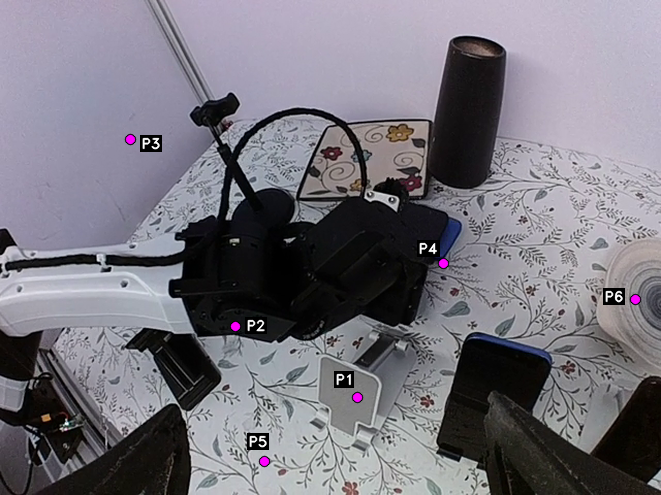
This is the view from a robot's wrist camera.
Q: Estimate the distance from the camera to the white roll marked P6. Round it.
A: roughly 12 in
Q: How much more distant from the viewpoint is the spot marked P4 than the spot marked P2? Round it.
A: roughly 8 in
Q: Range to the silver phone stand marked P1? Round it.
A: roughly 12 in
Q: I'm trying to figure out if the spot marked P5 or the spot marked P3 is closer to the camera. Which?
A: the spot marked P5
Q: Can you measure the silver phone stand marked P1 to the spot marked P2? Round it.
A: roughly 5 in
